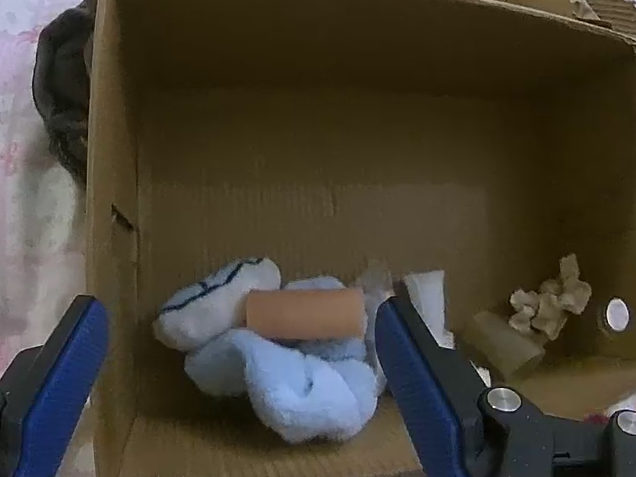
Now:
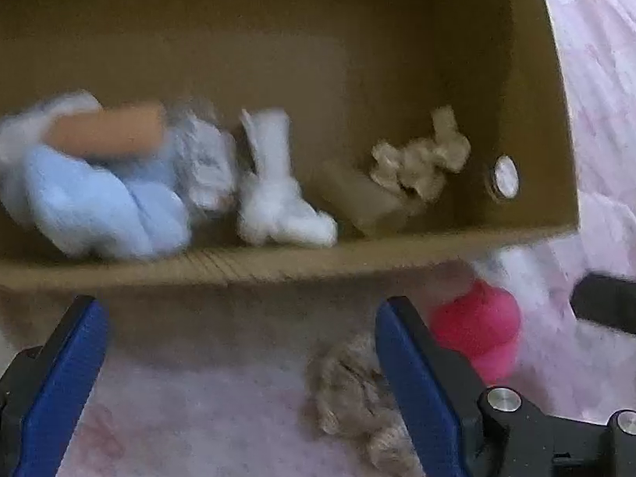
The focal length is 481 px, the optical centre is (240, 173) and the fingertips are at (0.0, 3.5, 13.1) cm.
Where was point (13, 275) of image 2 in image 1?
[232, 467]
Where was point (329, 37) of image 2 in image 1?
[472, 185]
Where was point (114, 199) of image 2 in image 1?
[338, 393]
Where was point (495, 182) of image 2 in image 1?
[607, 320]
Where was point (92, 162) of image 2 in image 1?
[300, 349]
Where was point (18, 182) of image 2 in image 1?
[220, 362]
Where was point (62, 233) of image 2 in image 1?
[292, 429]
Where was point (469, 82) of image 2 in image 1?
[582, 219]
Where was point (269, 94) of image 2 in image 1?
[424, 249]
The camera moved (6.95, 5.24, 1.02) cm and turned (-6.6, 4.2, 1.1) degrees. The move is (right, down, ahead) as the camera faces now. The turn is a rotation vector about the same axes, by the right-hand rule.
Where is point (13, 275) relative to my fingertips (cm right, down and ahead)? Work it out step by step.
In image 1: (232, 467)
Lens distortion: too large to triangulate
Depth ~ 13.9 cm
Right of the camera ~ -7.3 cm
Down from the camera ~ 3.2 cm
Offset = (right, down, depth) - fingertips = (-7.3, 3.2, 13.9) - (0.0, 3.5, 13.1) = (-7.3, -0.3, 0.8) cm
Between the fingers? no
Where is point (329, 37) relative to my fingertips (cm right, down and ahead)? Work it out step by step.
In image 1: (472, 185)
Lens distortion: too large to triangulate
Depth ~ 26.7 cm
Right of the camera ~ 5.1 cm
Down from the camera ~ -7.8 cm
Offset = (right, down, depth) - fingertips = (5.1, -7.8, 26.7) - (0.0, 3.5, 13.1) = (5.1, -11.3, 13.6) cm
Between the fingers? no
